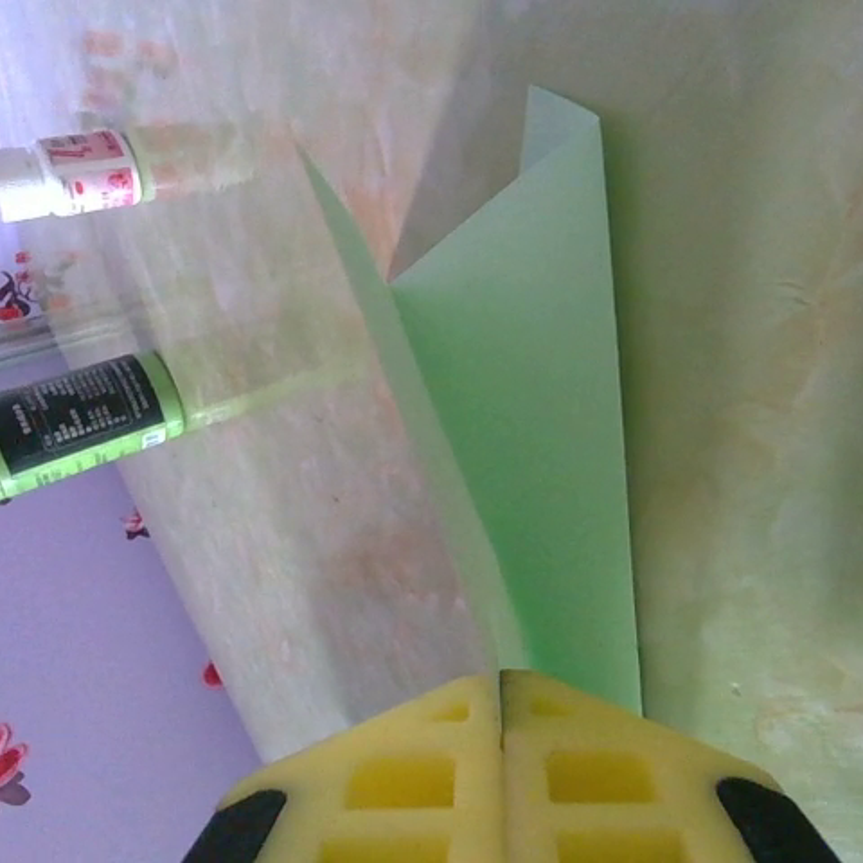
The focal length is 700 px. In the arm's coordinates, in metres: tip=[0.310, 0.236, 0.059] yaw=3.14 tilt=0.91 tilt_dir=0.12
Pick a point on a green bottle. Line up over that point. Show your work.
Green bottle: at (60, 432)
Where the gripper would land: (714, 558)
Gap right in the image ≈ -0.308 m
Gap up in the image ≈ -0.084 m, after correcting for the viewing angle (in raw pixels, the point is above the landing spot)
Image right, in the arm's axes = (cos(yaw), sin(yaw)) = (cos(3.14), sin(3.14)) = (-1.000, 0.002)
Image up, in the arm's axes = (-sin(yaw), cos(yaw)) = (-0.002, -1.000)
Move = gap right × image right + gap up × image up = -0.308 × (-1.000, 0.002) + (-0.084) × (-0.002, -1.000) = (0.308, 0.083) m
Goal = tip + move = (0.310, 0.236) + (0.308, 0.083) = (0.618, 0.319) m
Distance to move = √(0.308² + 0.083²) = 0.319 m
Lined up before the move (within 0.02 m)? 0.319 ≥ 0.02, so no
